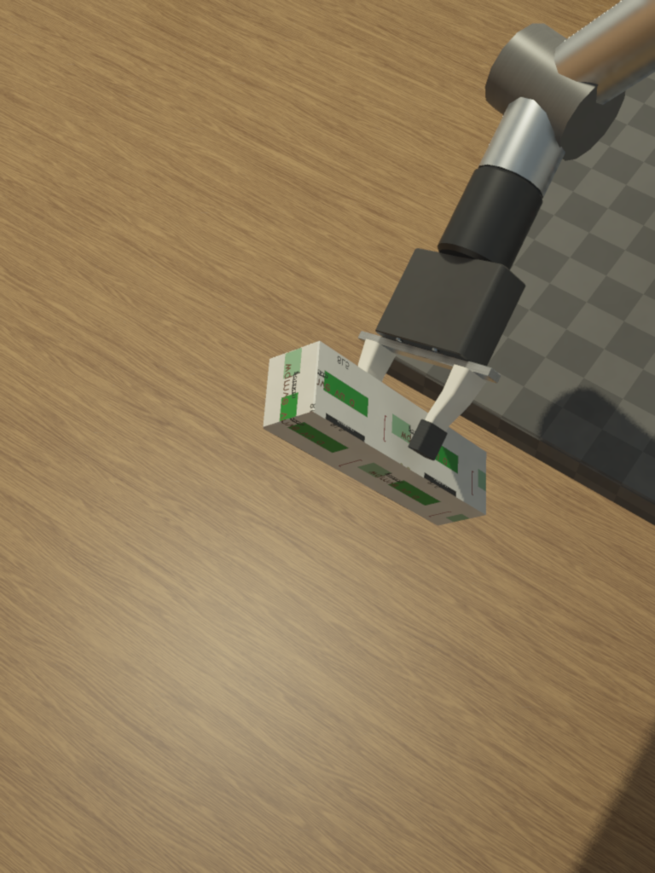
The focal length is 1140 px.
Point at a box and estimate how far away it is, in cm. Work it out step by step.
Location: (371, 435)
Edge pixels: (354, 478), (400, 395)
Apparent size = sqrt((400 - 354)^2 + (478 - 395)^2) = 95 px
Physical size ≈ 6.1 cm
Distance from the camera = focal length * physical size / apparent size = 1140 * 6.1 / 95 = 73.2 cm
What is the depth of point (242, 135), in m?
2.194
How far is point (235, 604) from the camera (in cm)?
167.5
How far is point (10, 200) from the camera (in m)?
2.101
